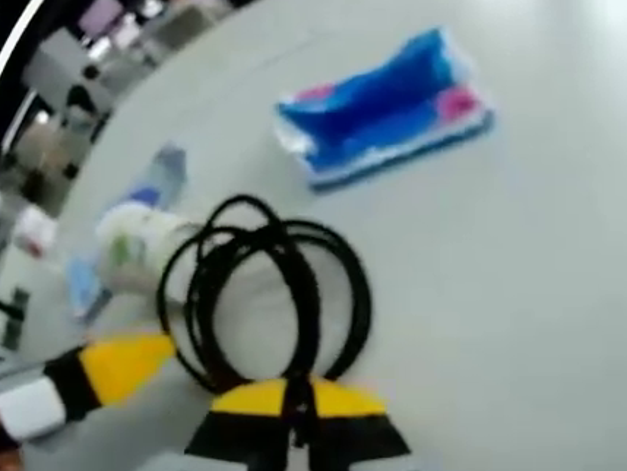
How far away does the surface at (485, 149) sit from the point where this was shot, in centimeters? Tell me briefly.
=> The camera sees the surface at (485, 149) at a depth of 15.6 cm.
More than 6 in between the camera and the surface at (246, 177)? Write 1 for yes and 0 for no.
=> 1
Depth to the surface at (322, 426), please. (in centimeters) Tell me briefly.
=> The camera sees the surface at (322, 426) at a depth of 7.4 cm.
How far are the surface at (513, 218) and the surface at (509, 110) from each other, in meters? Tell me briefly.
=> The surface at (513, 218) and the surface at (509, 110) sit about 0.083 m from each other.
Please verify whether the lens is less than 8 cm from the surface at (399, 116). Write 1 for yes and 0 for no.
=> 0
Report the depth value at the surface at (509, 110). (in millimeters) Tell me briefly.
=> Looking through the camera, the surface at (509, 110) is about 160 mm away.
